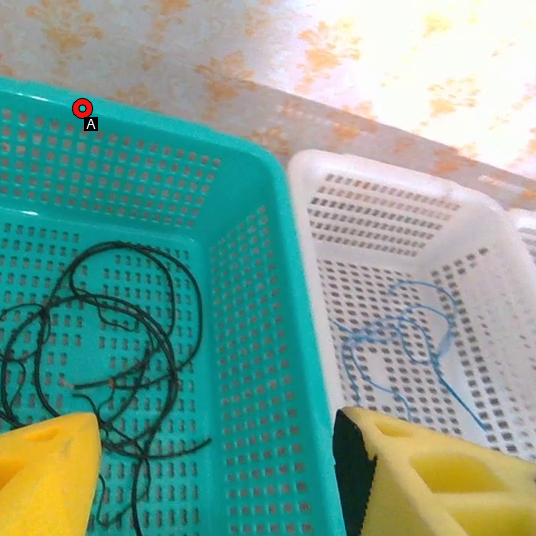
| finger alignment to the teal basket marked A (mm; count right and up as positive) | -96, 39 |
